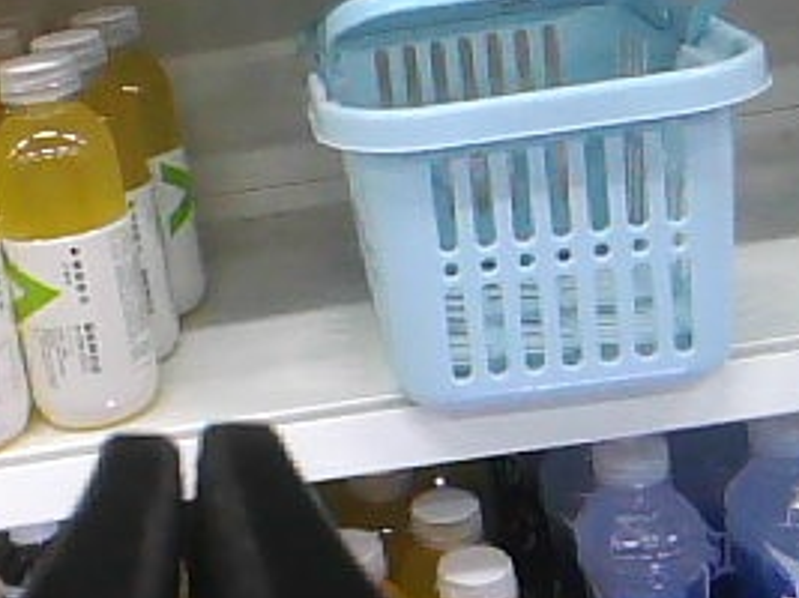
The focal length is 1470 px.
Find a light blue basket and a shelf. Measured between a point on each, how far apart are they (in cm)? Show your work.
Light blue basket: pixel (552, 237), depth ≈ 65.0 cm
Shelf: pixel (267, 306), depth ≈ 86.6 cm
Difference across the image ≈ 12.4 cm
Depth difference = 86.6 - 65.0 = 21.6 cm
Distance = sqrt(difference across the image^2 + depth difference^2) = sqrt(12.4^2 + 21.6^2) = 24.9 cm
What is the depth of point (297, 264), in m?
0.927
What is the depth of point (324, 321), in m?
0.830
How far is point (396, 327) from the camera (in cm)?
68.0
